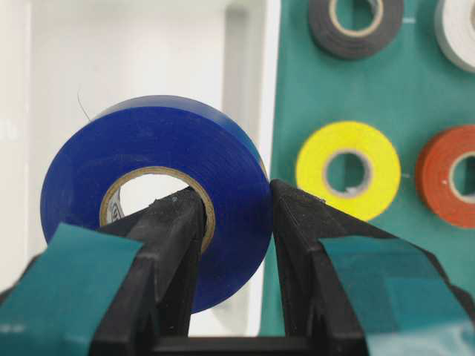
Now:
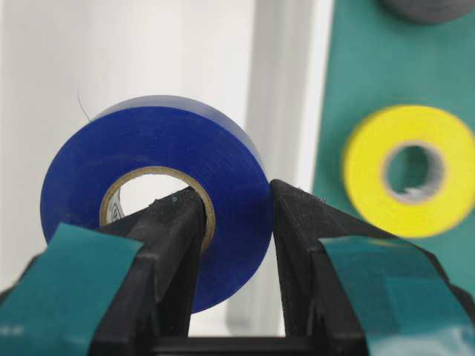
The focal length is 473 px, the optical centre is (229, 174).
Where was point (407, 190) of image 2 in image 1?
[347, 189]
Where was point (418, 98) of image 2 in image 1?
[350, 116]
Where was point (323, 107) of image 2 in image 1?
[277, 126]
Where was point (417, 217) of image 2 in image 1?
[353, 209]
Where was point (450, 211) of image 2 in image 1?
[378, 203]
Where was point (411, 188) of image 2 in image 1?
[351, 187]
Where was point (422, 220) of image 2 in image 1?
[357, 211]
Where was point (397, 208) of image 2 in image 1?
[337, 202]
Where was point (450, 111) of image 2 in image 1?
[376, 126]
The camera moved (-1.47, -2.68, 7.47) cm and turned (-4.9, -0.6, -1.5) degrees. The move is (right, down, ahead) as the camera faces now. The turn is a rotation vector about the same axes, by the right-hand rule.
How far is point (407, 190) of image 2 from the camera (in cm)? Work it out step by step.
Match in image 1: (347, 189)
Lens distortion: small
Corrected for the turn = (347, 189) rotated by (4.9, 0.6, 1.5) degrees = (352, 152)
Parallax in x = 352 - 407 = -55 px
Pixels from centre = 352 - 229 = 123 px
Depth = (focal length * move right - pixels from centre * move ahead) / parallax = (473 * (-1.47) - 123 * 7.47) / (-55) = (-695.31 - 918.81) / (-55) = -1614.12 / (-55) = 29.3 cm
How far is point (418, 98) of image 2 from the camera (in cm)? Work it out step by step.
Match in image 1: (350, 116)
Lens distortion: small
Corrected for the turn = (350, 116) rotated by (4.9, 0.6, 1.5) degrees = (359, 78)
Parallax in x = 359 - 418 = -59 px
Pixels from centre = 359 - 229 = 130 px
Depth = (focal length * move right - pixels from centre * move ahead) / parallax = (473 * (-1.47) - 130 * 7.47) / (-59) = (-695.31 - 971.1) / (-59) = -1666.41 / (-59) = 28.2 cm
